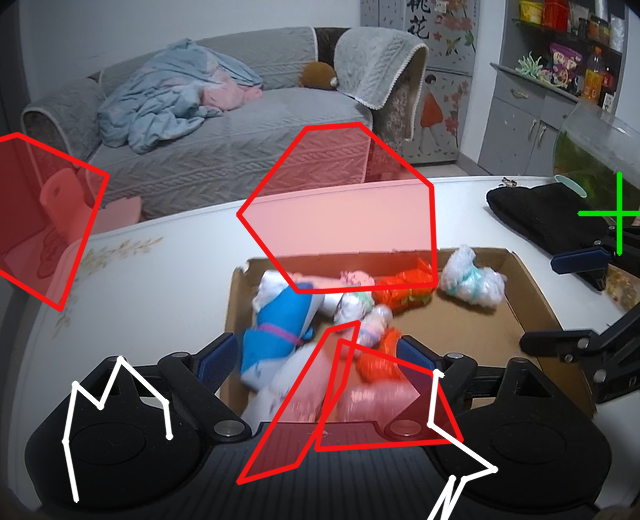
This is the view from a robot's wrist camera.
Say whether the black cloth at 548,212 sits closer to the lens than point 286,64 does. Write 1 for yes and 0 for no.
1
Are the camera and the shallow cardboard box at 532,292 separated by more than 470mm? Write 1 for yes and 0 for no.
0
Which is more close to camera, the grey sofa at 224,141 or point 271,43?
grey sofa at 224,141
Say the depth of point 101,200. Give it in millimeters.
903
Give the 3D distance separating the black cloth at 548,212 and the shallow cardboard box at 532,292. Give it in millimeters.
208
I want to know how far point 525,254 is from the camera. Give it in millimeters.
377
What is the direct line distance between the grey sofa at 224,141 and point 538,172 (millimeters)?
1356
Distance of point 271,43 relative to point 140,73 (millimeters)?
668
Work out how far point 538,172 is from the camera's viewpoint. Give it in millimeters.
1059
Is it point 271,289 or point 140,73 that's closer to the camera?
point 271,289
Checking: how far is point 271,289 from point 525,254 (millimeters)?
375
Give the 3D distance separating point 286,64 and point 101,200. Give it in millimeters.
1085
